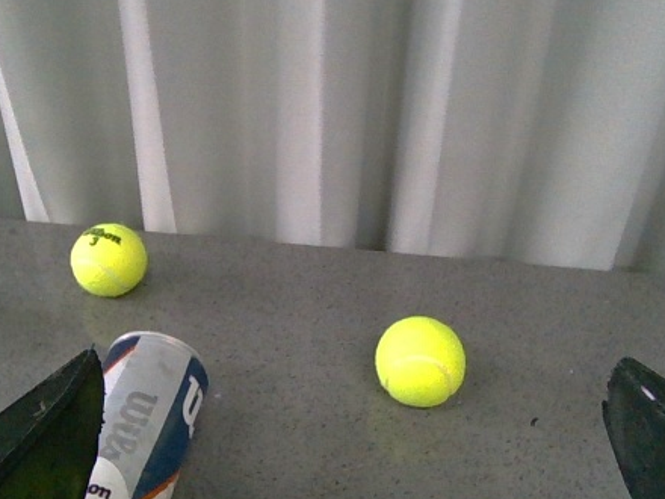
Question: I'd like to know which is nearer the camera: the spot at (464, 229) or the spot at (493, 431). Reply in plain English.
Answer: The nearer one is the spot at (493, 431).

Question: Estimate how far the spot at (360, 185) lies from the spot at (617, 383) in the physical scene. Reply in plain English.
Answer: Close to 0.563 metres.

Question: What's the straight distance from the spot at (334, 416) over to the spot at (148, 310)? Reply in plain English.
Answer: My estimate is 0.212 metres.

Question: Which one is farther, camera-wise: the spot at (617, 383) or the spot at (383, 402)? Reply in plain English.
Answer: The spot at (383, 402) is the more distant one.

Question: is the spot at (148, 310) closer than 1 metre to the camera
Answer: Yep

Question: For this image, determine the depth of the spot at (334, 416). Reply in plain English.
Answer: It's roughly 0.464 metres from the lens.

